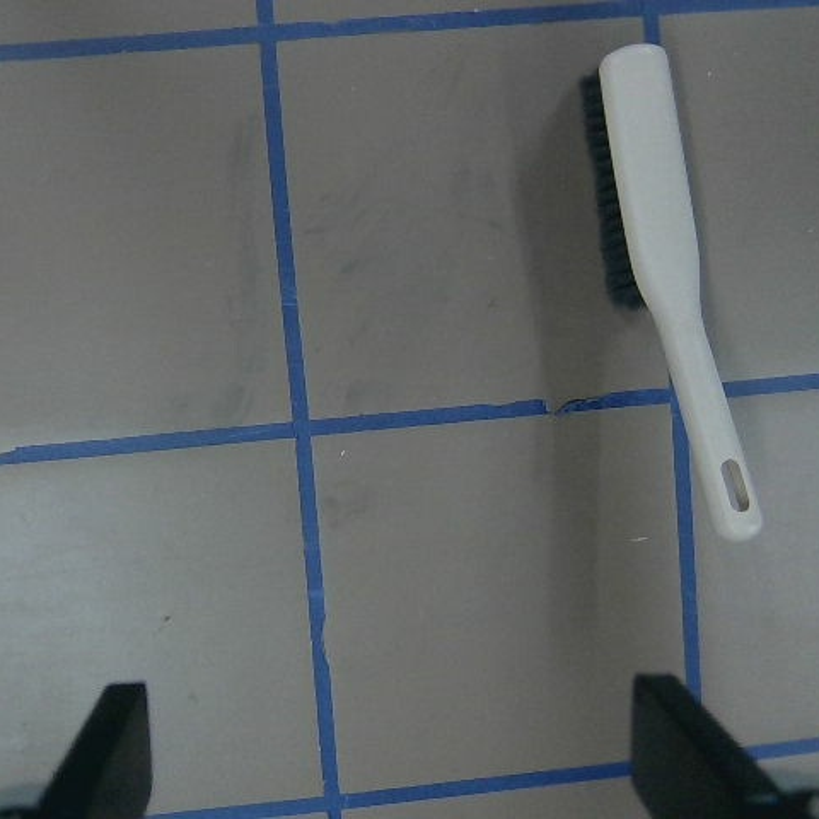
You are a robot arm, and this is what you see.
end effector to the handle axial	10in
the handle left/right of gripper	right
